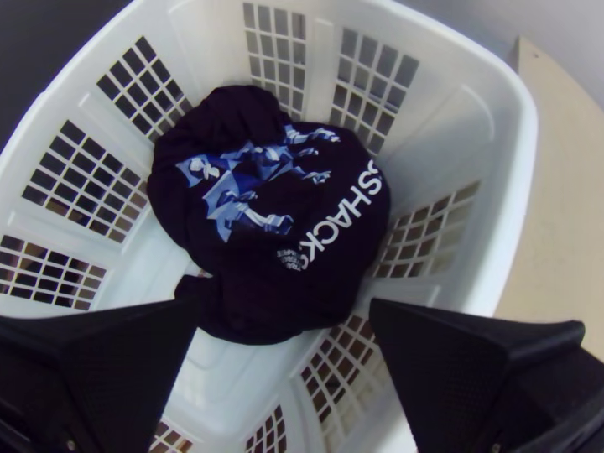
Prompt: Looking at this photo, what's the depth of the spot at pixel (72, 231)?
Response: 285 mm

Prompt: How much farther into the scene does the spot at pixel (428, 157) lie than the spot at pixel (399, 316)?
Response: 197 mm

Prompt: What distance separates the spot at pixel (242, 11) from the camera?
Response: 262 mm

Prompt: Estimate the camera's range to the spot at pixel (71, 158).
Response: 249 mm

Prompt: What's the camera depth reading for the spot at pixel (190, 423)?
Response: 329 mm

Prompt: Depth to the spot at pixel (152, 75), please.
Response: 297 mm

